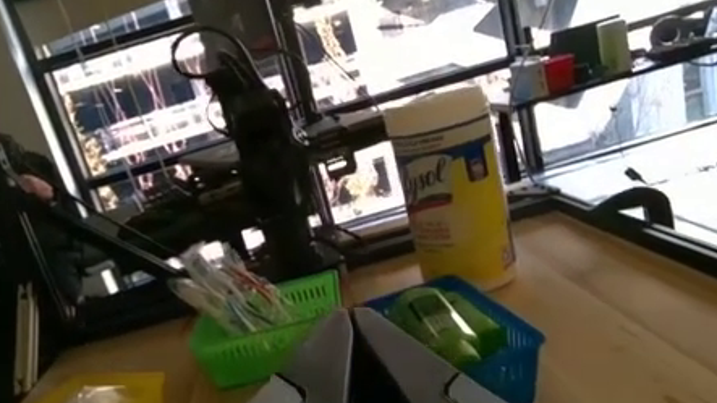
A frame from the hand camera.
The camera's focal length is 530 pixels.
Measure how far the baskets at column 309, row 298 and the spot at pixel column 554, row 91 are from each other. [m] 2.021 meters
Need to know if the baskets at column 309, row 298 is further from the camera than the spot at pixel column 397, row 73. no
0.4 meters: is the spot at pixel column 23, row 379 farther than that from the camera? yes
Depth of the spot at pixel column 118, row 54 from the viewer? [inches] 126.2 inches
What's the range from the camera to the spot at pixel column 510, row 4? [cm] 359.3 centimeters
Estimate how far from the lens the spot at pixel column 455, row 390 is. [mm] 69 millimeters
